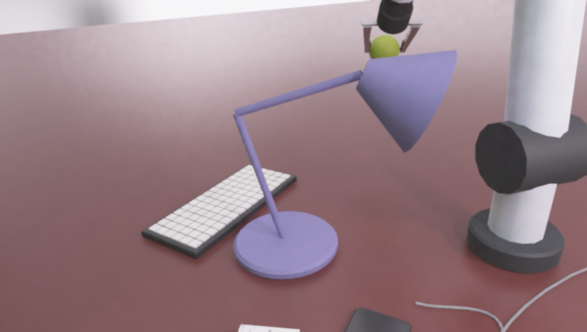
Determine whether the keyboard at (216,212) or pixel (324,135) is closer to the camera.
keyboard at (216,212)
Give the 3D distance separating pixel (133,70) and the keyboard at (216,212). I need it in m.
1.527
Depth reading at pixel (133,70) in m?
2.015
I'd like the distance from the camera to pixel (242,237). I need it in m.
0.670
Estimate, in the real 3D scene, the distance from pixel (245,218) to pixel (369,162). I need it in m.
0.347
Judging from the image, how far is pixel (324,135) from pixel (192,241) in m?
0.545
